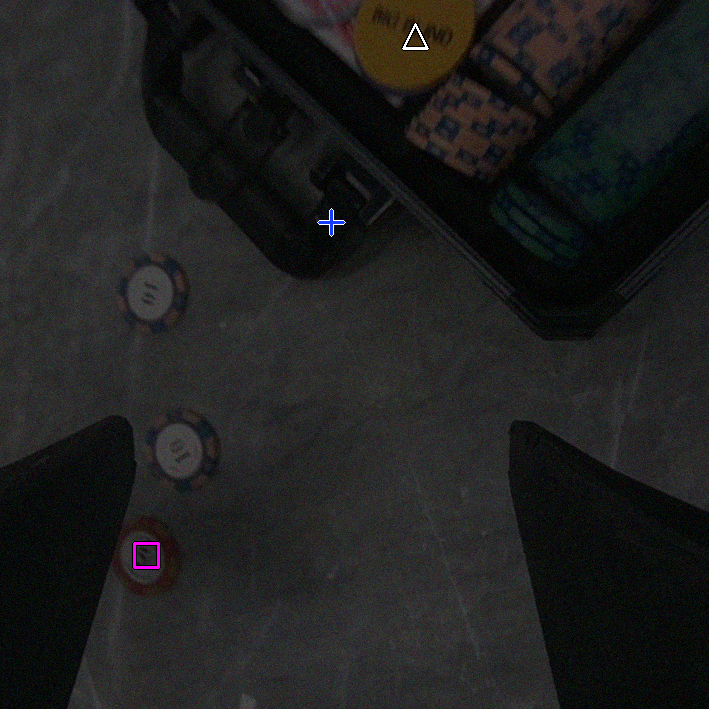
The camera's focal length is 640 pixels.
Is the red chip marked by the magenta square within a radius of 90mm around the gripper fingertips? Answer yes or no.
no
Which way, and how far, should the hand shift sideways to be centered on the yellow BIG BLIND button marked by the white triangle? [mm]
33mm right
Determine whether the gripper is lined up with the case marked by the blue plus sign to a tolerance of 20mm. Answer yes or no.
no
